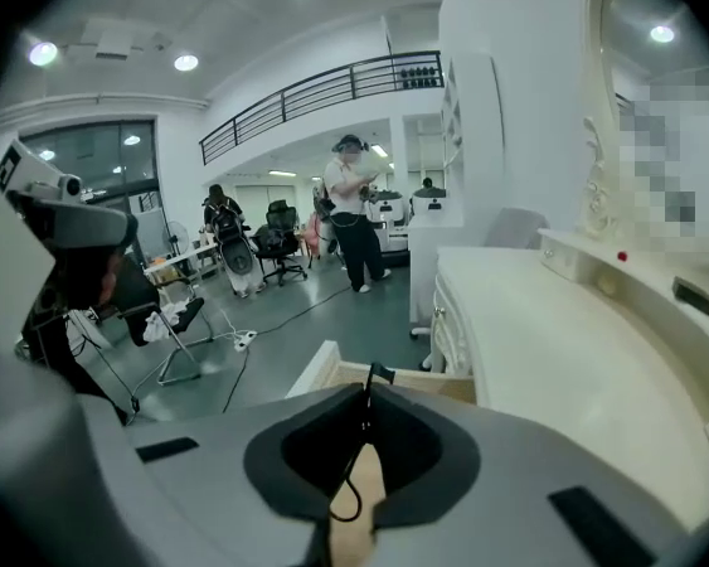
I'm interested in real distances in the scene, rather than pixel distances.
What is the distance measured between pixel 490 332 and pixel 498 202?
1.102 meters

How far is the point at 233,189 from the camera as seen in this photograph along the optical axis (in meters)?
5.025

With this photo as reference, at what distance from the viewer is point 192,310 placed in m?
1.191

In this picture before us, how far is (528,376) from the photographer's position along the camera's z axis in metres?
0.135

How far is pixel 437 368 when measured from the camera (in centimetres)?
77.2

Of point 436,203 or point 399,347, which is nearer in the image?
point 399,347

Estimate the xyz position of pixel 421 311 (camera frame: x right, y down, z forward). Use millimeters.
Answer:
(329, 139, 894)

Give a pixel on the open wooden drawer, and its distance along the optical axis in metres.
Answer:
[324, 374], 0.254 metres

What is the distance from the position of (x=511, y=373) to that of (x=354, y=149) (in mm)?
1919

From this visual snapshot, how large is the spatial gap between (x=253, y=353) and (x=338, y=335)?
69.5cm

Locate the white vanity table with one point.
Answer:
[558, 339]

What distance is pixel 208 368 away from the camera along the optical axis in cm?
124.0

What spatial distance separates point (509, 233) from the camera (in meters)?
0.740

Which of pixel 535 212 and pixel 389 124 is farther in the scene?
pixel 389 124

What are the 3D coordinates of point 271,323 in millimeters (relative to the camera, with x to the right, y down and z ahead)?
(-805, 376, 1742)

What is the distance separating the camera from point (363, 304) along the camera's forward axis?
6.043ft

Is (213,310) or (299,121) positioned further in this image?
(299,121)

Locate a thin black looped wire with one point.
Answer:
(359, 499)

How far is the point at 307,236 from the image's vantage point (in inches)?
126.75

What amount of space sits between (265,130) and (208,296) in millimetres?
3559
